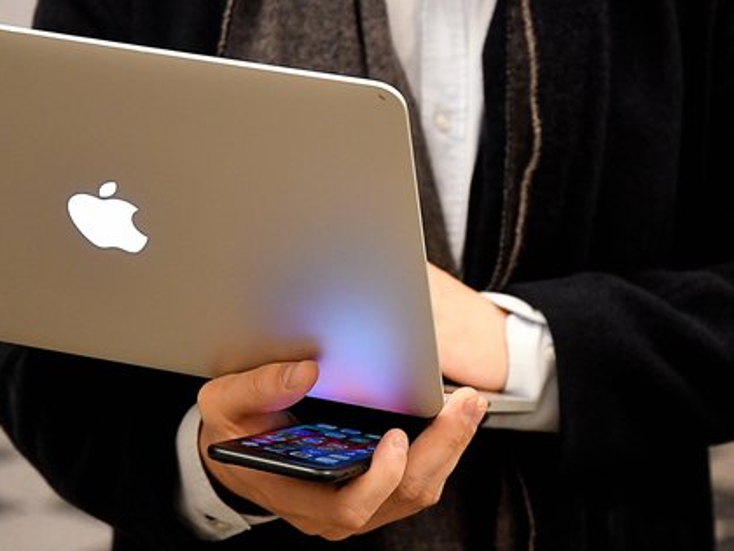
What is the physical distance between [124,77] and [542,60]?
370mm

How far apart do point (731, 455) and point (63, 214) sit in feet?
11.9

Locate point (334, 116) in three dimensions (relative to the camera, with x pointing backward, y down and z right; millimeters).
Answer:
(-848, -84, -17)

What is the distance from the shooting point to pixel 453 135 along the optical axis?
1197mm

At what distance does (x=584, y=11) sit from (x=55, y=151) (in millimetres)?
421

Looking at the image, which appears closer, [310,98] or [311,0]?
[310,98]

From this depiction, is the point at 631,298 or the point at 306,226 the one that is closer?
the point at 306,226

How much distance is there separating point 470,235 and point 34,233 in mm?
341

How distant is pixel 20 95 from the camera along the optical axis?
94 cm

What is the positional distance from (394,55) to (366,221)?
0.32m

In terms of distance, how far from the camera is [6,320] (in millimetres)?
1050

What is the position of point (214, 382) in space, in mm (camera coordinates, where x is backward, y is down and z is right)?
(-1006, 67, -96)

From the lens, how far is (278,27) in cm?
118

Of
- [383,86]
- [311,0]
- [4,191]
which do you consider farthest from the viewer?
[311,0]

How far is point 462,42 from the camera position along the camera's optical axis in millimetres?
1217

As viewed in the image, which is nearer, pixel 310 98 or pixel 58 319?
pixel 310 98

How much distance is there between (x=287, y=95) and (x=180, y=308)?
0.58 ft

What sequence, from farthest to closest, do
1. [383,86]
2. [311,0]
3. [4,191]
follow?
[311,0] → [4,191] → [383,86]

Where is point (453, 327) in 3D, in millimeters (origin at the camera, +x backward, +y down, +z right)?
(-1088, 36, 59)

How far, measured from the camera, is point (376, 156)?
86cm

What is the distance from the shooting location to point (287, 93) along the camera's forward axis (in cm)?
85

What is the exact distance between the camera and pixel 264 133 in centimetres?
88

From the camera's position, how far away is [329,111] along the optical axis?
85 cm
